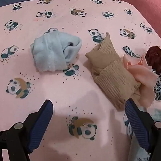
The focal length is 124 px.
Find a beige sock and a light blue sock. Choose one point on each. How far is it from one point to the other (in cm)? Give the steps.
Beige sock: at (113, 73), depth ≈ 15.9 cm
Light blue sock: at (55, 53), depth ≈ 14.5 cm
Difference in the image plane ≈ 7.7 cm
Depth difference = 15.9 − 14.5 = 1.4 cm
Distance = √(difference in the image plane² + depth difference²) = √(7.7² + 1.4²) = 7.8 cm
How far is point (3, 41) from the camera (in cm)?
18.1
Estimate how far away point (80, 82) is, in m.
0.169
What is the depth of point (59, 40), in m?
0.145
